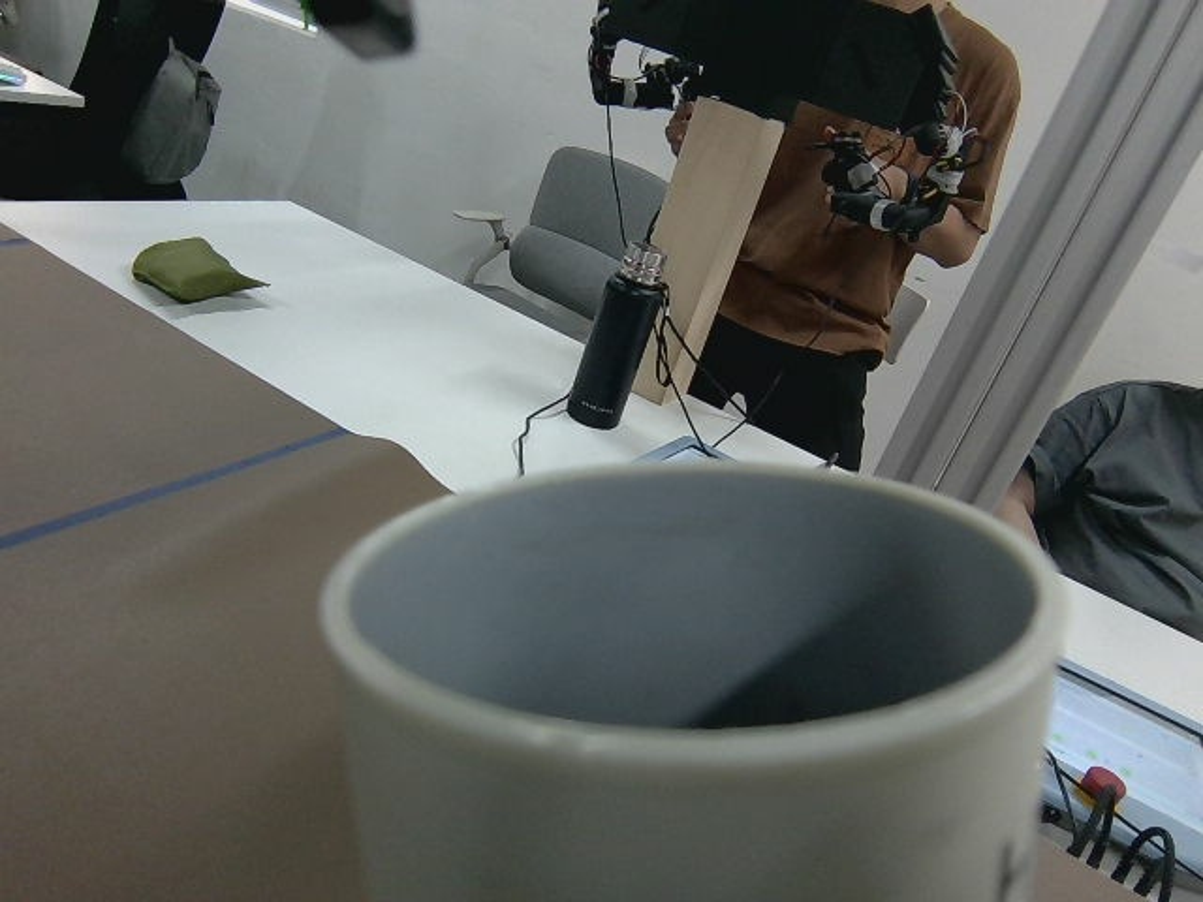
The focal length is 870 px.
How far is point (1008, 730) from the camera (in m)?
0.093
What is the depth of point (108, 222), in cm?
118.5
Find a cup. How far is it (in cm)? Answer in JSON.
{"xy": [645, 681], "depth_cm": 14.7}
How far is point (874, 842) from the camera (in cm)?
8.4
